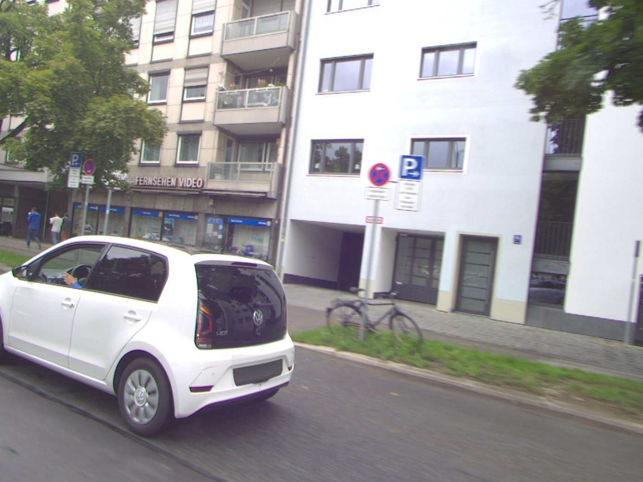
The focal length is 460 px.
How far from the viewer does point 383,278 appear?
52.7ft

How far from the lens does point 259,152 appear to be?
20.6 m

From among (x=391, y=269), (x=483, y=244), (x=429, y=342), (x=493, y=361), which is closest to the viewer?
(x=493, y=361)

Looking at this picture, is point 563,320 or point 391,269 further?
point 391,269

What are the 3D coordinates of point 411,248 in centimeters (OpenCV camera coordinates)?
(321, 27, 1658)

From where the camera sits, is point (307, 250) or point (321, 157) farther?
point (307, 250)

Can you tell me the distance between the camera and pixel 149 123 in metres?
11.4

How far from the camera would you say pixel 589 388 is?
6.54 meters

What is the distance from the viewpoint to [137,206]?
21017mm

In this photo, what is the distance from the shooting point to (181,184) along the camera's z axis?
64.7 ft

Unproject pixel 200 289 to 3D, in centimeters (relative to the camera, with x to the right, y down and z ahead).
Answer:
(-90, 34, 334)

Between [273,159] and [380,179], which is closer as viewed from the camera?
[380,179]

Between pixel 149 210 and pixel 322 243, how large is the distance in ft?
26.7

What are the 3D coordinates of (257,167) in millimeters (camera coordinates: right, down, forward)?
(-2748, -3007, 19600)

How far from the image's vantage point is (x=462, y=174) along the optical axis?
14335mm

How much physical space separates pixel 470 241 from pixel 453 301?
75.9 inches

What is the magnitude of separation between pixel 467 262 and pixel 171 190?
12.5m

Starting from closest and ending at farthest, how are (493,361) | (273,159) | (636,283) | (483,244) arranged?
(493,361) < (636,283) < (483,244) < (273,159)

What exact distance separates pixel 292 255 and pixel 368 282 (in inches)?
374

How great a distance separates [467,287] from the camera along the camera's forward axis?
14587mm

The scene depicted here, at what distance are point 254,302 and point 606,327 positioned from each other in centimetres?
1228

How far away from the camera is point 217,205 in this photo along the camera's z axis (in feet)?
61.6

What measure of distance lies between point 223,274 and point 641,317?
39.4ft
